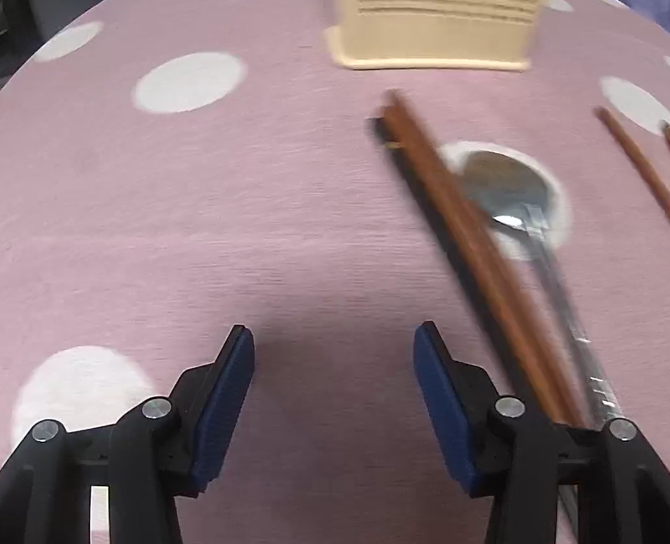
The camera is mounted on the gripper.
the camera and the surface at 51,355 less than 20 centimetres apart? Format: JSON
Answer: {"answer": true}
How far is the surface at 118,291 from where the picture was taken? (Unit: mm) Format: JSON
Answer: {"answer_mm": 141}
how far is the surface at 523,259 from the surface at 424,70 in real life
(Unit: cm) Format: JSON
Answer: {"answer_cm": 13.8}
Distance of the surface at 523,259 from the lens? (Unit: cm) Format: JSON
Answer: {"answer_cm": 14.8}
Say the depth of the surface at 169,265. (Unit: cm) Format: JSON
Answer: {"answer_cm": 14.7}
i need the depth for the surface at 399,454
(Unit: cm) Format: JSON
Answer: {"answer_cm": 11.4}
